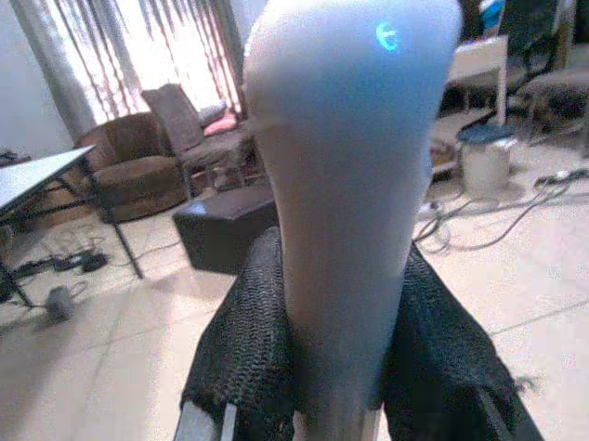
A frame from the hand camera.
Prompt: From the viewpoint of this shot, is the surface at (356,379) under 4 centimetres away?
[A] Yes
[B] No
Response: B

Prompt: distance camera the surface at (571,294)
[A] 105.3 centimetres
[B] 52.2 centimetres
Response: A

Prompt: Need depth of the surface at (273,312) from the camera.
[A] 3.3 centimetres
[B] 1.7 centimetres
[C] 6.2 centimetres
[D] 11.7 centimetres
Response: C

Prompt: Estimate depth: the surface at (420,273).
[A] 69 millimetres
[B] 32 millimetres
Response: A

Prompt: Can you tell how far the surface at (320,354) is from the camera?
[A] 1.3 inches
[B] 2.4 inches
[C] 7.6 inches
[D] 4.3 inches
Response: B

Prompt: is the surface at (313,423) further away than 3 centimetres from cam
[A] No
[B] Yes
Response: B

